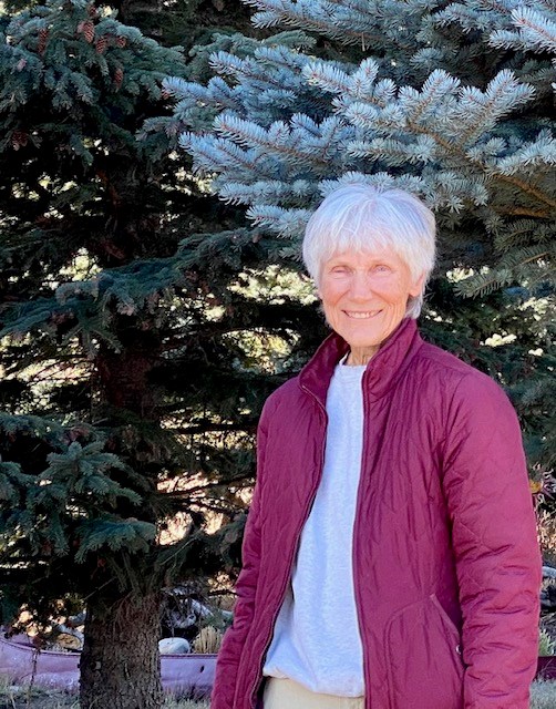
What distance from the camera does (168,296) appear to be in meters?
4.64

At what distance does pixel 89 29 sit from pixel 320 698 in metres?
3.42

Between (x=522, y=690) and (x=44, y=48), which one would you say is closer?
(x=522, y=690)

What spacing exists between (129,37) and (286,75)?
5.73 ft

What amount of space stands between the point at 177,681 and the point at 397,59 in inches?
225

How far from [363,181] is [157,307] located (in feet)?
7.92

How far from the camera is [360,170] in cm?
288

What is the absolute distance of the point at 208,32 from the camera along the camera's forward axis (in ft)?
18.6

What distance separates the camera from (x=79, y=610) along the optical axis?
5500 millimetres

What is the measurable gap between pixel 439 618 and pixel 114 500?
3018 mm

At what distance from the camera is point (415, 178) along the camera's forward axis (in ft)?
8.45

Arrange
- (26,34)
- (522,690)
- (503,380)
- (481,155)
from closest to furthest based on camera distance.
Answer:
(522,690), (481,155), (26,34), (503,380)

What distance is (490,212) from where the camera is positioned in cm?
287

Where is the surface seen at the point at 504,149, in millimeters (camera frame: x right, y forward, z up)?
(614, 2646, 557)

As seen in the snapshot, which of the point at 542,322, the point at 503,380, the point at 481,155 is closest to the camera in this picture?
the point at 481,155

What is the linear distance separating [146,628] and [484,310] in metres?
2.74

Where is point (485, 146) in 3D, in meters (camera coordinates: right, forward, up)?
(0.54, 2.53, 0.54)

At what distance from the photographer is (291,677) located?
6.55 ft

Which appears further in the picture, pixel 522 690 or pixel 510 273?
pixel 510 273

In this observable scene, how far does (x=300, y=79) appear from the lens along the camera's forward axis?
308 centimetres

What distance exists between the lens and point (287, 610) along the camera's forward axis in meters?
2.10

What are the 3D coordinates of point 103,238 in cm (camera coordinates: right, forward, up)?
(-101, 563, 67)

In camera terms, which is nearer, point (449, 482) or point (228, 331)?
point (449, 482)
